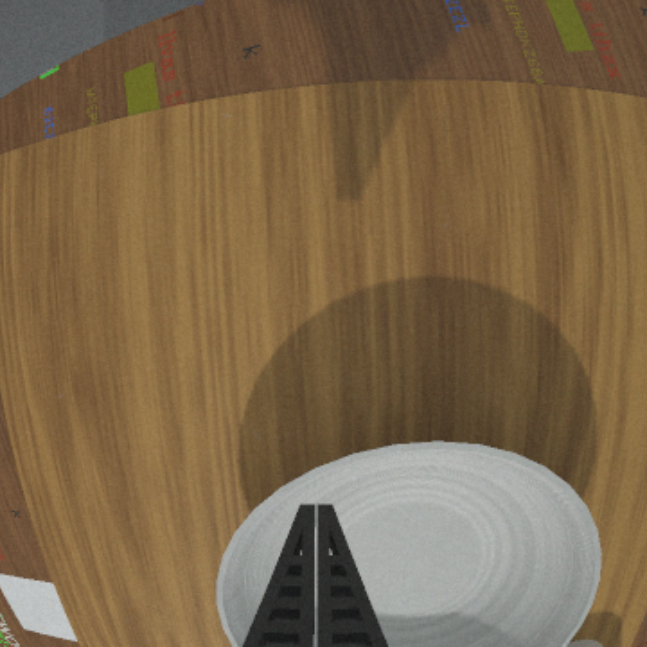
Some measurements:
Which direction along each gripper axis, and how far, to get the fingertips on the bowl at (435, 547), in cm? No need to be exact. Format: JSON Count right and down and forward as positive.
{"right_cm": 6, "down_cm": 8, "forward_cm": 5}
Which direction along each gripper axis, and how far, to get the fingertips on the point at (500, 331), in cm? No need to be exact. Format: JSON Use signs: + is right and down and forward.
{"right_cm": 8, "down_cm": -2, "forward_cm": 8}
Which direction along each gripper axis, and how far, to get the fingertips on the point at (412, 256), in cm? No need to be exact. Format: JSON Count right and down and forward as positive.
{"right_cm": 4, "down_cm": -5, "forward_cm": 10}
